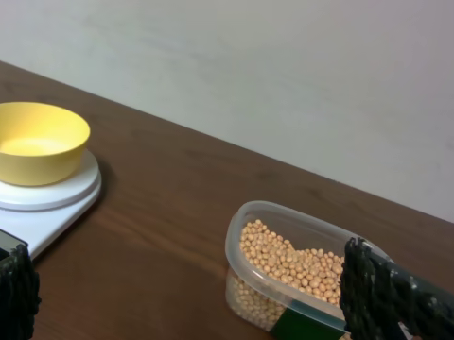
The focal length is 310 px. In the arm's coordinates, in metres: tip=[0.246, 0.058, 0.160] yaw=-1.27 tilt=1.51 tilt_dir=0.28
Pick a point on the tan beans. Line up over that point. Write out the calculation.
Tan beans: pixel (290, 264)
Going straight down, the gripper lands: below the image
Offset right in the image ≈ 0.119 m
Offset up in the image ≈ 0.131 m
Image right, in the arm's axes = (cos(yaw), sin(yaw)) = (cos(-1.27), sin(-1.27)) = (0.296, -0.955)
Image up, in the arm's axes = (-sin(yaw), cos(yaw)) = (0.955, 0.296)
Move = offset right × image right + offset up × image up = 0.119 × (0.296, -0.955) + 0.131 × (0.955, 0.296) = (0.160, -0.075) m
Goal = tip + move = (0.246, 0.058) + (0.160, -0.075) = (0.406, -0.017) m
Distance to move = √(0.160² + (-0.075)²) = 0.177 m
Lined up already (within 0.02 m)? 0.177 ≥ 0.02, so no
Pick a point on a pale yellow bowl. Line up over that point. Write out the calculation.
Pale yellow bowl: pixel (28, 142)
Going straight down, the gripper lands: below the image
Offset right in the image ≈ -0.163 m
Offset up in the image ≈ 0.258 m
Image right, in the arm's axes = (cos(yaw), sin(yaw)) = (cos(-1.27), sin(-1.27)) = (0.296, -0.955)
Image up, in the arm's axes = (-sin(yaw), cos(yaw)) = (0.955, 0.296)
Move = offset right × image right + offset up × image up = -0.163 × (0.296, -0.955) + 0.258 × (0.955, 0.296) = (0.198, 0.232) m
Goal = tip + move = (0.246, 0.058) + (0.198, 0.232) = (0.444, 0.290) m
Distance to move = √(0.198² + 0.232²) = 0.305 m
Lined up already (within 0.02 m)? 0.305 ≥ 0.02, so no
